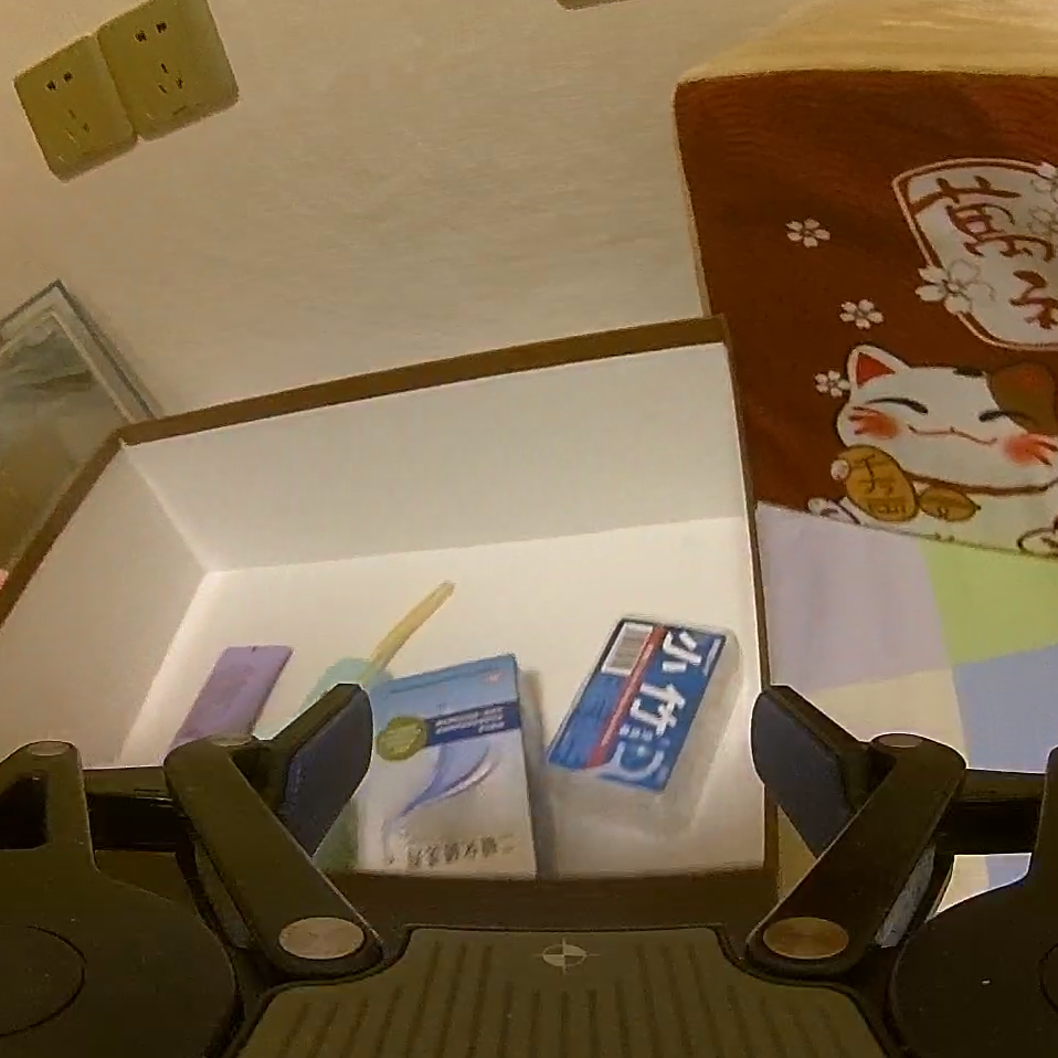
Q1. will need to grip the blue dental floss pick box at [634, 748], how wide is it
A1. 58 mm

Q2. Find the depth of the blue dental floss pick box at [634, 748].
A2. 295 mm

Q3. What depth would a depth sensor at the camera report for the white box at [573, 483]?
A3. 411 mm

